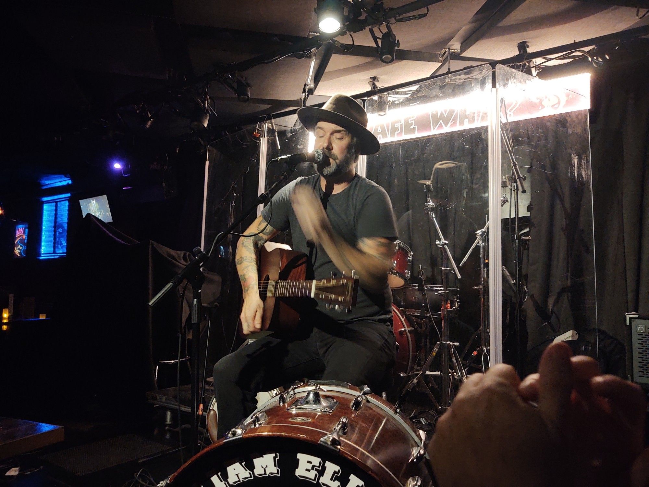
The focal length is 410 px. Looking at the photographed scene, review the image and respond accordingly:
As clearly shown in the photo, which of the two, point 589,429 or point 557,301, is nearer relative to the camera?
point 589,429

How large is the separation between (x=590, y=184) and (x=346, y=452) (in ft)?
10.5

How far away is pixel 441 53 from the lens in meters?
4.38

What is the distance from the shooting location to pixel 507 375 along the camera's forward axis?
0.44 m

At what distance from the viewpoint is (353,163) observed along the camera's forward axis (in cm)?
274

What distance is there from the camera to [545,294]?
394cm

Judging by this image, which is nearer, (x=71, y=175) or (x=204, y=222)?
(x=204, y=222)

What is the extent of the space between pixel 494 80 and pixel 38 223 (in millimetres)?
9734

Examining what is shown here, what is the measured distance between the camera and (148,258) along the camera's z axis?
14.8 feet

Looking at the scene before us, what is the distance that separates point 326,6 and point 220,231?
8.37 ft

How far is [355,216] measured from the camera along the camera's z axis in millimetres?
2557

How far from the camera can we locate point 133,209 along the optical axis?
761 cm

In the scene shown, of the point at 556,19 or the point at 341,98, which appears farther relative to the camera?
the point at 556,19

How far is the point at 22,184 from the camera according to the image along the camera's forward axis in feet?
29.9

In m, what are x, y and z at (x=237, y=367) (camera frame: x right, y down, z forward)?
(-0.48, 0.68, 2.22)

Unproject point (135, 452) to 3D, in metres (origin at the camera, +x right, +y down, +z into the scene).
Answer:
(-1.61, 1.77, 3.44)

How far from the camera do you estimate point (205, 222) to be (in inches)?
186

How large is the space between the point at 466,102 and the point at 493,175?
0.95m

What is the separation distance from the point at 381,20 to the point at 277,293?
8.64 feet

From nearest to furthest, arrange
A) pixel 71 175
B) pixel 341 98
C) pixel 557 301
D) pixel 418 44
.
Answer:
pixel 341 98 → pixel 557 301 → pixel 418 44 → pixel 71 175

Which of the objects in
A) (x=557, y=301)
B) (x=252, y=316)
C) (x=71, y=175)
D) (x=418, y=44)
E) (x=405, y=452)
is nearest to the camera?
(x=405, y=452)

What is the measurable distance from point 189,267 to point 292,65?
3.24m

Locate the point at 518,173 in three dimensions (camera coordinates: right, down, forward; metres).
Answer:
(1.71, -0.62, 3.57)
